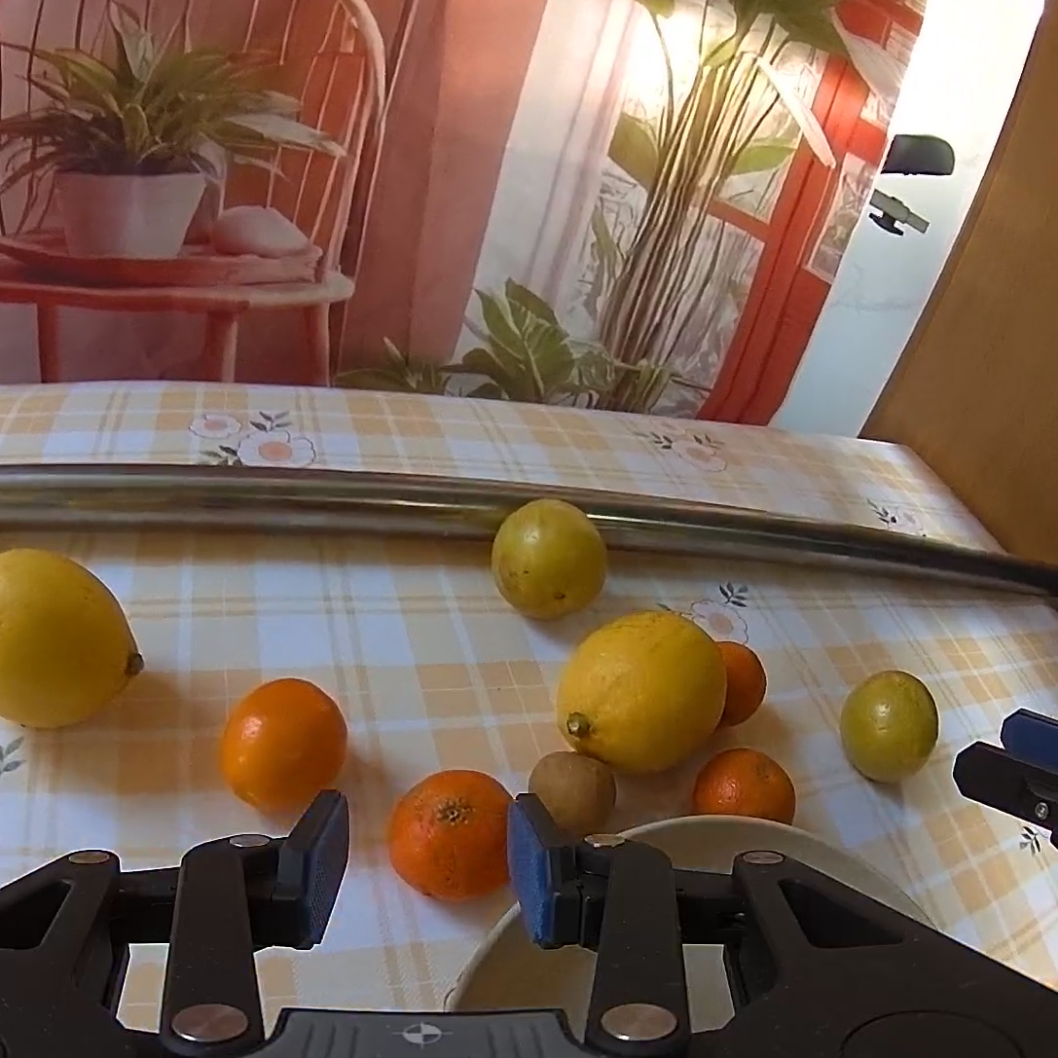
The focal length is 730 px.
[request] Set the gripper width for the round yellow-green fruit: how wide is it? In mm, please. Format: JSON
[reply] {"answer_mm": 46}
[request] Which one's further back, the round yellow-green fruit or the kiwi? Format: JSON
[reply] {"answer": "round yellow-green fruit"}
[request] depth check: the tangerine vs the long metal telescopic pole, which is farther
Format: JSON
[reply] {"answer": "long metal telescopic pole"}
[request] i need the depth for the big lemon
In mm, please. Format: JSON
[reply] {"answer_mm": 221}
